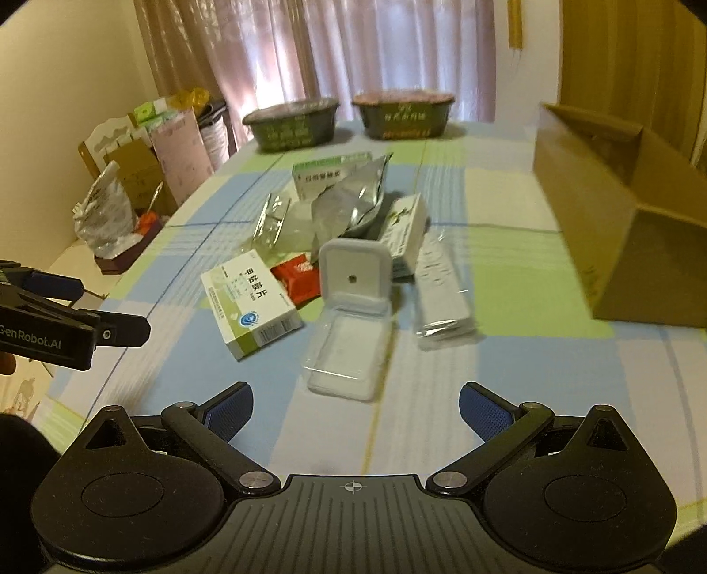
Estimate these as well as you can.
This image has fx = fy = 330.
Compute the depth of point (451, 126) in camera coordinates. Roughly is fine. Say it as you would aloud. six hundred fifty-seven millimetres
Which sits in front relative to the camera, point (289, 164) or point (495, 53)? point (289, 164)
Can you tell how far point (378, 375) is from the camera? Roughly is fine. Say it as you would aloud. two hundred sixty-four millimetres
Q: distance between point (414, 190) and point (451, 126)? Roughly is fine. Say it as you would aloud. three hundred thirty-nine millimetres
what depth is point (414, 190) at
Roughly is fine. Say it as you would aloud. four hundred sixty-three millimetres
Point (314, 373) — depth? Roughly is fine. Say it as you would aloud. two hundred seventy-three millimetres
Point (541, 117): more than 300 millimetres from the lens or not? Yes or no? yes
